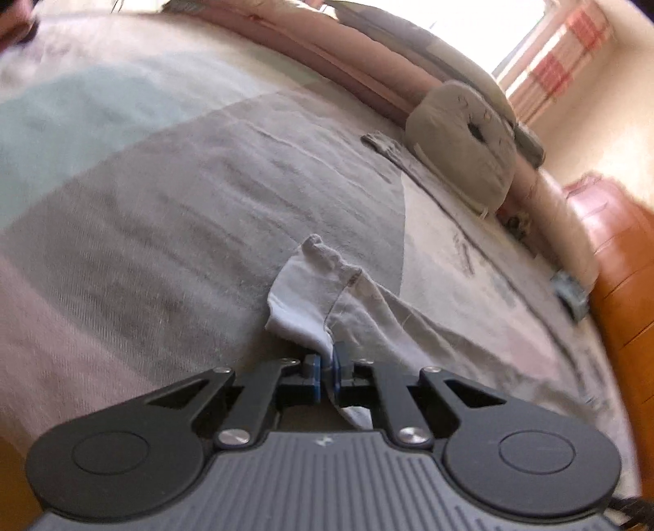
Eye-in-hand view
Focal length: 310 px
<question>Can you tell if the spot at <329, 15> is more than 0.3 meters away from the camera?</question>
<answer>yes</answer>
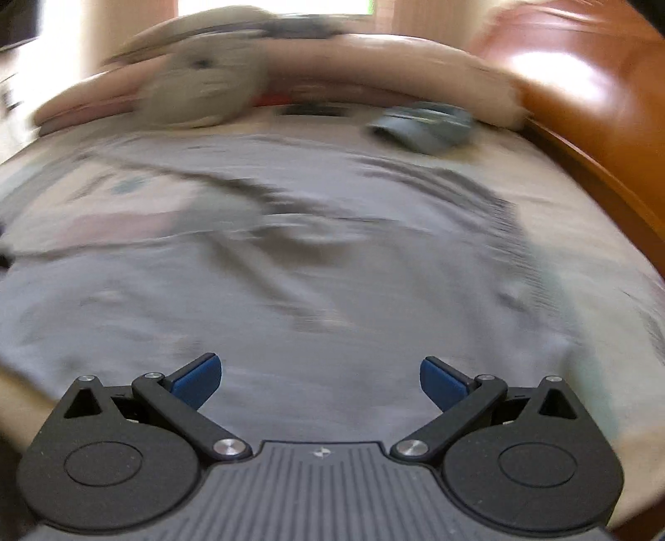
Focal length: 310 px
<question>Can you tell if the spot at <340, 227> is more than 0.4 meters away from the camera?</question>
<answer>no</answer>
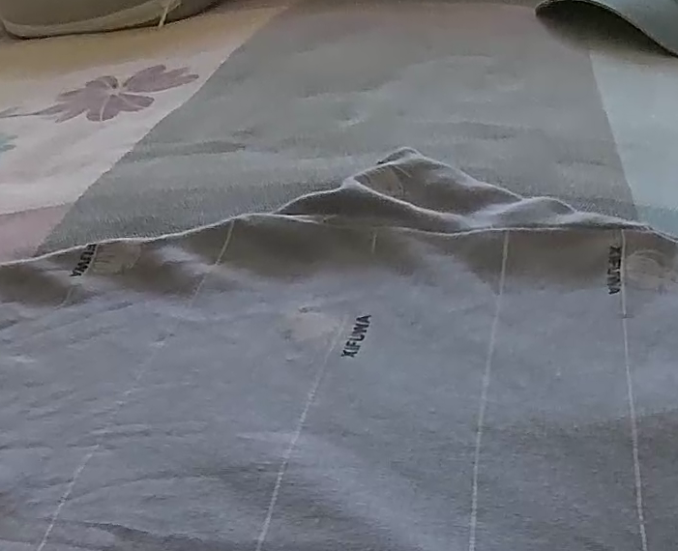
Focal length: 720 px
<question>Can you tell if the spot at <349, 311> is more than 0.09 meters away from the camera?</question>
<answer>yes</answer>
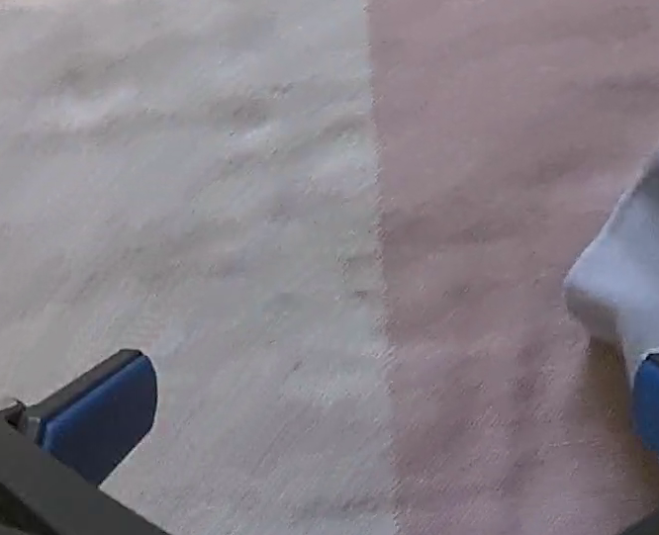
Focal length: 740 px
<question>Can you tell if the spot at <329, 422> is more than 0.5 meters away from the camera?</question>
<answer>no</answer>
